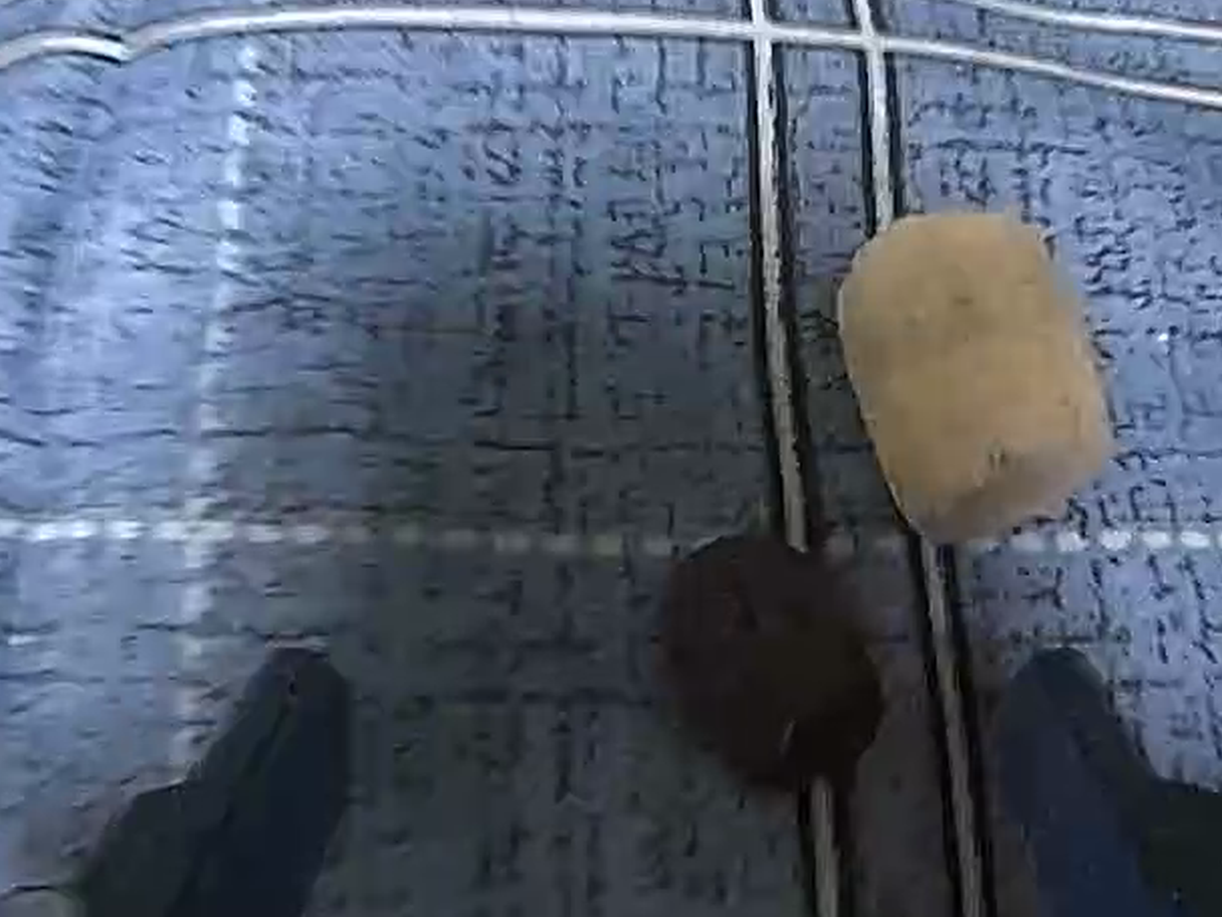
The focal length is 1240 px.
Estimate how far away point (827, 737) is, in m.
0.121
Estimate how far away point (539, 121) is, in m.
0.161
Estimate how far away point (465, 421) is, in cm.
14.2
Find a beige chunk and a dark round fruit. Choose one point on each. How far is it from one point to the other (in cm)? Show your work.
Beige chunk: at (975, 375), depth ~ 12.6 cm
Dark round fruit: at (772, 662), depth ~ 12.1 cm
Gap across the image ~ 3.6 cm
Depth gap = 12.6 - 12.1 = 0.5 cm
Total distance = sqrt(gap across the image**2 + depth gap**2) = sqrt(3.6**2 + 0.5**2) = 3.6 cm
